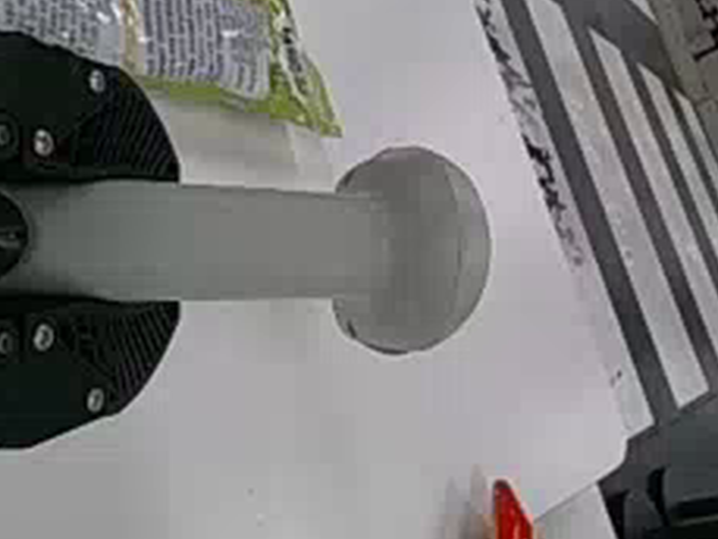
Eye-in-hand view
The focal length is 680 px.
(1) Give the depth of the spot at pixel column 318, row 23 relative to the camera. Report lengths in mm. Just the number.
Solution: 455
(2) Is the spot at pixel column 214, row 324 less than 620 millimeters away from where the picture was taken?
Solution: yes
(3) Guess how far the spot at pixel column 634, row 70 is from the lens. Report lengths in mm. Just the number.
Solution: 4671
(4) Depth of the spot at pixel column 594, row 173 from the viewer (mm)? Just the number.
Solution: 3154
(5) Estimate the distance from the camera to the spot at pixel column 227, row 324. Report lengths in mm. Just the number.
Solution: 314
(6) distance camera the spot at pixel column 594, row 101
Report lengths in mm. Just the number.
Solution: 3617
